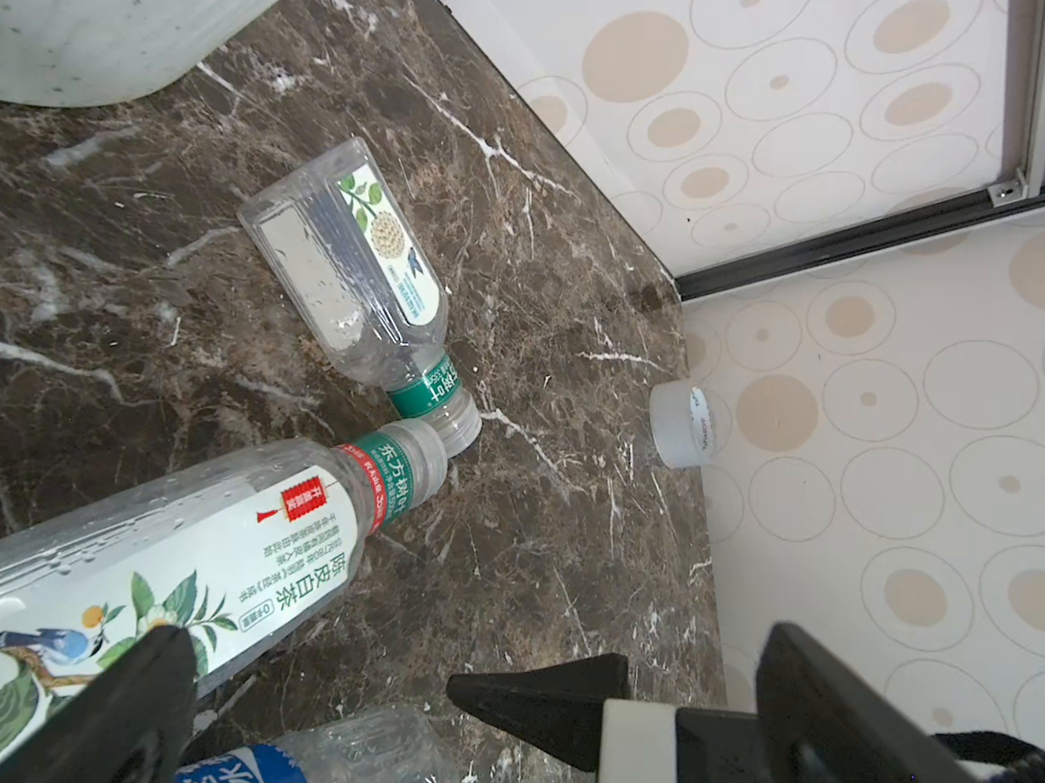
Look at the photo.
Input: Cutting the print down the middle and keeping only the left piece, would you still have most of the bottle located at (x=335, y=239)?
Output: Yes
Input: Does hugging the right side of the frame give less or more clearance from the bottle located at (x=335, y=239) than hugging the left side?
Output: More
